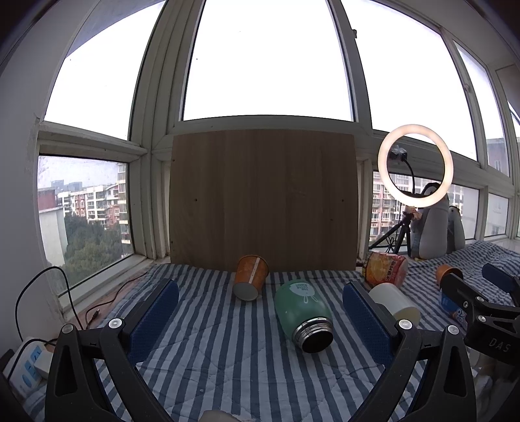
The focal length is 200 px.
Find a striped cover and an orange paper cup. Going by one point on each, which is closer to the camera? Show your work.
Striped cover: pixel (223, 352), depth ≈ 23.3 cm
Orange paper cup: pixel (252, 270), depth ≈ 39.2 cm
Depths: 23.3 < 39.2
Answer: striped cover
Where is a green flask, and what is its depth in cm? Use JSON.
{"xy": [304, 315], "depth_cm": 24.2}
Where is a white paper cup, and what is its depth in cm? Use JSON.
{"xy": [385, 293], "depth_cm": 26.3}
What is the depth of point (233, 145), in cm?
52.4
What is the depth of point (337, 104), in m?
0.550
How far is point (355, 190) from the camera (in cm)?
51.9
